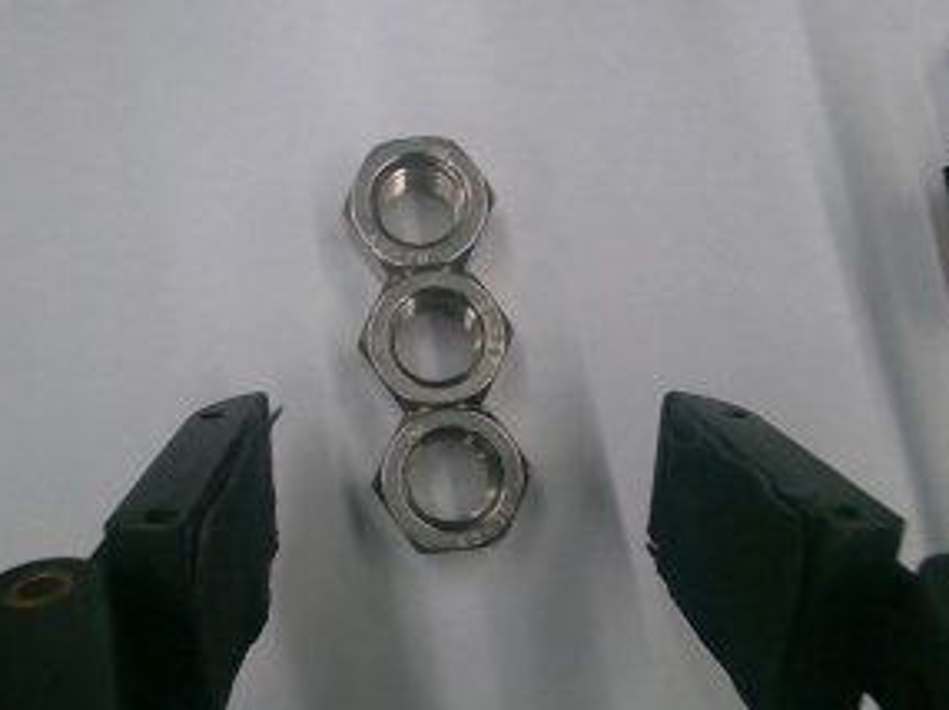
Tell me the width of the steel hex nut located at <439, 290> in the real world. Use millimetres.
21
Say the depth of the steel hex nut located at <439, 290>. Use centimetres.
11.0
